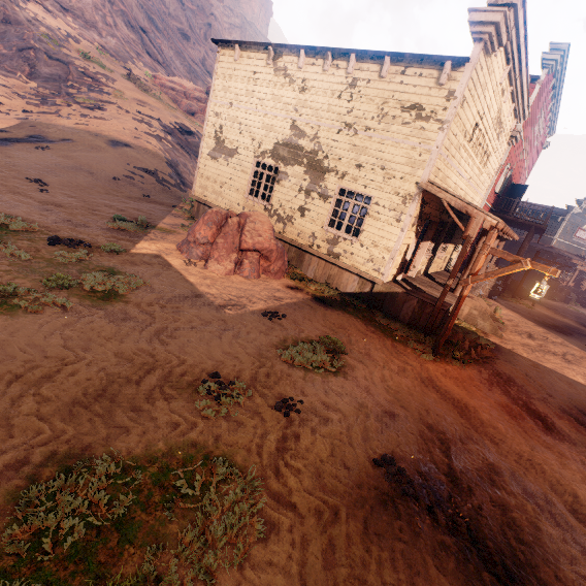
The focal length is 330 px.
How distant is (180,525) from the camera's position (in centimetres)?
305

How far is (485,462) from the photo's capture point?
5159mm

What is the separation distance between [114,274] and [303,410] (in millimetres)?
5410

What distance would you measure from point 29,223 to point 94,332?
587cm

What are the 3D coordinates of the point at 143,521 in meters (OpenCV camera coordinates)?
(-1.36, 2.09, 3.01)

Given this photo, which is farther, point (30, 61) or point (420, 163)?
point (30, 61)

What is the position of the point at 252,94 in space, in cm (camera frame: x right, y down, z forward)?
(-155, -761, 1284)

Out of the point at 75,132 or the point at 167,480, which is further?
the point at 75,132

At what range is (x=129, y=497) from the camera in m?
3.11

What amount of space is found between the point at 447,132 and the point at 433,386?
684 cm

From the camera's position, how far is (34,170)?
555 inches

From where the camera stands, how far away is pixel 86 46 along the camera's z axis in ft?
102

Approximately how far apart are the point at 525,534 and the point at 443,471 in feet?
3.61

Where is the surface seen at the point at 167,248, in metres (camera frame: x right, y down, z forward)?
(-3.96, -1.41, 10.60)

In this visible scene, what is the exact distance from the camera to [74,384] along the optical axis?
14.1 ft

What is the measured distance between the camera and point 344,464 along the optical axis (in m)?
4.32

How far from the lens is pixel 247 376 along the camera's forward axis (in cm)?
547

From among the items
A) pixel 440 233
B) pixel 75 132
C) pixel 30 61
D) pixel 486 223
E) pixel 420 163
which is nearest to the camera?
pixel 486 223

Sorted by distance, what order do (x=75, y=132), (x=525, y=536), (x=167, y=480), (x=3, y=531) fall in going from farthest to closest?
(x=75, y=132)
(x=525, y=536)
(x=167, y=480)
(x=3, y=531)

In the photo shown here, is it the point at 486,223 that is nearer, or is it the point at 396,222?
the point at 486,223

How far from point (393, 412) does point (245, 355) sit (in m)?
2.84

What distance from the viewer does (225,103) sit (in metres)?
13.7

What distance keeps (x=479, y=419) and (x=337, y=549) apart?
445cm
